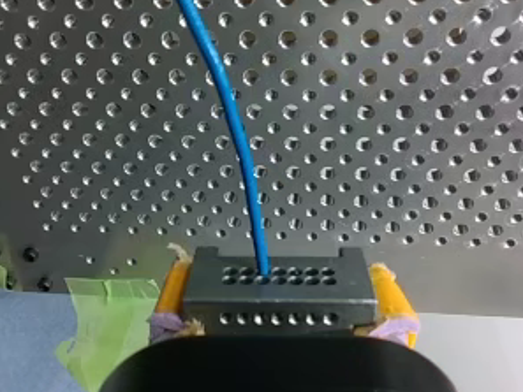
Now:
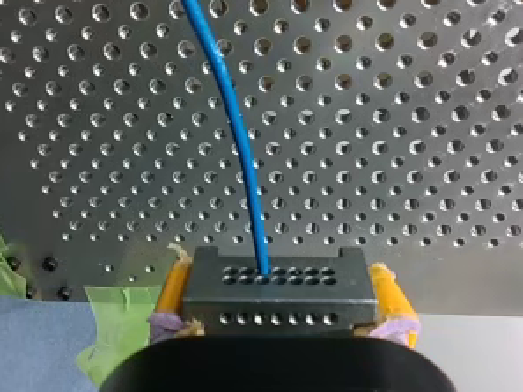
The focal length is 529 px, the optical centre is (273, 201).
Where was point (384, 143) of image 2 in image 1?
[369, 140]
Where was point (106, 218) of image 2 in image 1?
[88, 209]
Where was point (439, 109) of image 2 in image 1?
[423, 107]
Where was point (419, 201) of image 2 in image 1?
[403, 199]
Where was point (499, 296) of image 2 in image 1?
[480, 295]
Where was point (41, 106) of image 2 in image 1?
[22, 94]
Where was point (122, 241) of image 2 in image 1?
[103, 233]
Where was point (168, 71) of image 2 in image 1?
[151, 61]
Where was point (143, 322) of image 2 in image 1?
[124, 315]
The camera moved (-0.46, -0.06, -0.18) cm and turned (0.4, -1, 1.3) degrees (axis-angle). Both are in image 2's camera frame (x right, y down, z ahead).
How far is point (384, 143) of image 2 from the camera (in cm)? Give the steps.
Same point in image 1: (369, 140)
Lens distortion: small
With the camera's turn undone = (369, 140) rotated by (-0.4, 1, -1.3) degrees = (377, 141)
Disparity in x = 377 - 384 = -7 px, too small to triangulate
Estimated depth ~ 29.9 cm
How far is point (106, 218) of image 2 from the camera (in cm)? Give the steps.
Same point in image 1: (88, 209)
Lens distortion: small
With the camera's turn undone = (88, 209) rotated by (-0.4, 1, -1.3) degrees = (99, 217)
Disparity in x = 99 - 106 = -7 px, too small to triangulate
Estimated depth ~ 35.3 cm
